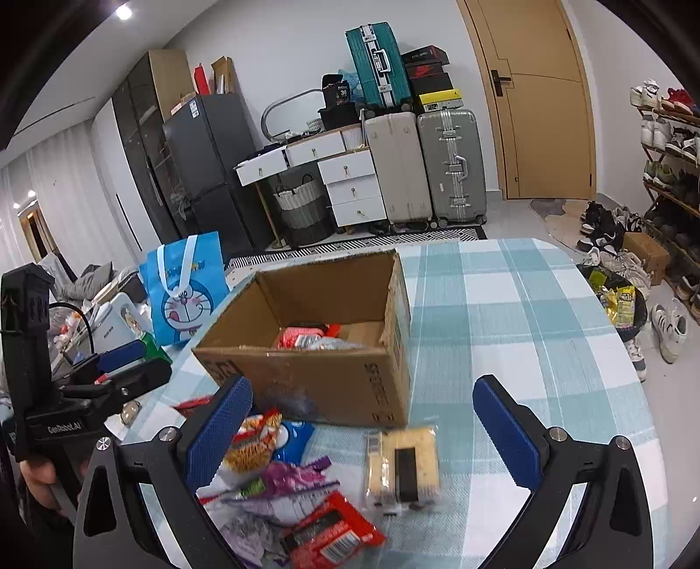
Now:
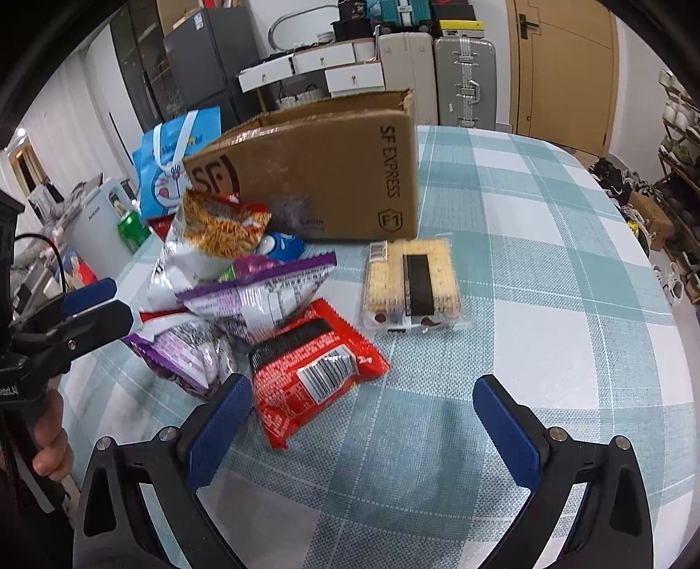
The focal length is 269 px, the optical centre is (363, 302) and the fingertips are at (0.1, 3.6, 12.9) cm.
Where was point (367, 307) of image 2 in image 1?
[368, 493]
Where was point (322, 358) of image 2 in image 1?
[336, 541]
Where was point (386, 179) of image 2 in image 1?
[375, 395]
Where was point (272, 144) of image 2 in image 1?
[273, 363]
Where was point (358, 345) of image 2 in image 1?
[361, 527]
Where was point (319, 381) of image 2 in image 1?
[335, 553]
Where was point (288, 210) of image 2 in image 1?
[294, 402]
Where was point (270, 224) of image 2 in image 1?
[282, 419]
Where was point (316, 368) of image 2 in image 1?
[332, 547]
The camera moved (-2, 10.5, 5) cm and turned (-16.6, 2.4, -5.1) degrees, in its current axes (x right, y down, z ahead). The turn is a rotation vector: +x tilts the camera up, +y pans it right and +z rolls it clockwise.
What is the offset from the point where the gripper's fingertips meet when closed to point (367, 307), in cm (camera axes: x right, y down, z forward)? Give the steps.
Match in image 1: (368, 493)
Lens distortion: too large to triangulate
Depth by eye ~ 18.1 cm
Right of the camera = (x - centre x) * depth / focal length = (367 - 363) * 18.1 / 269 = 0.3 cm
Down from the camera = (y - centre y) * depth / focal length = (307 - 302) * 18.1 / 269 = 0.3 cm
Offset = (right, down, depth) - fingertips = (0.3, 0.3, 18.1) - (0.1, 3.6, 12.9) = (0.2, -3.3, 5.2) cm
Would closing now pinch that exact spot? no
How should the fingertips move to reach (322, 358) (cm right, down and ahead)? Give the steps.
Match in image 1: (336, 541)
Lens distortion: too large to triangulate
Depth by eye ~ 14.3 cm
Right of the camera = (x - centre x) * depth / focal length = (322 - 363) * 14.3 / 269 = -2.2 cm
Down from the camera = (y - centre y) * depth / focal length = (358 - 302) * 14.3 / 269 = 3.0 cm
Offset = (right, down, depth) - fingertips = (-2.2, 3.0, 14.3) - (0.1, 3.6, 12.9) = (-2.3, -0.6, 1.4) cm
Would closing now pinch that exact spot? maybe
